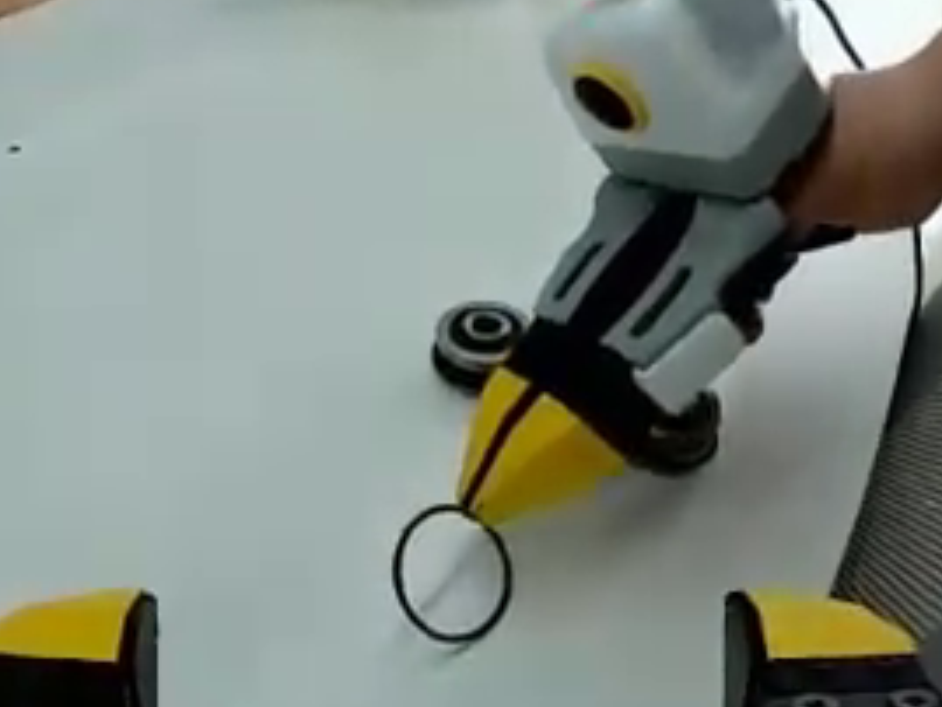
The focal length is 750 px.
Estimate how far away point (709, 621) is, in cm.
21.8
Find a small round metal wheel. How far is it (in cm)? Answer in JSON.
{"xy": [478, 330], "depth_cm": 31.1}
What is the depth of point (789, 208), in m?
0.224
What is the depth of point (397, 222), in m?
0.415
